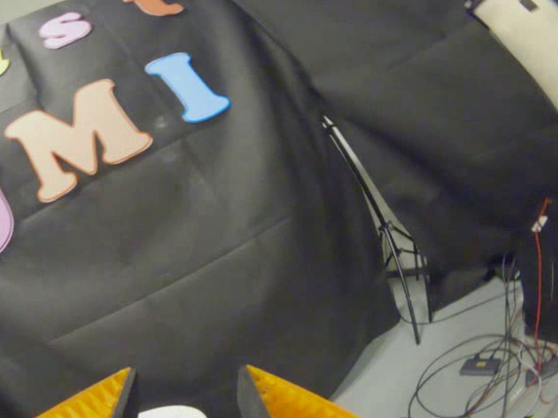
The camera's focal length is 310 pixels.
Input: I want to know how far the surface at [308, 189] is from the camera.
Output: around 38.3 inches
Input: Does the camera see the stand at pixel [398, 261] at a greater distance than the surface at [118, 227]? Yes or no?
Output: yes
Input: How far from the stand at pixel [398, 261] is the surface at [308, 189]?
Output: around 19.2 inches
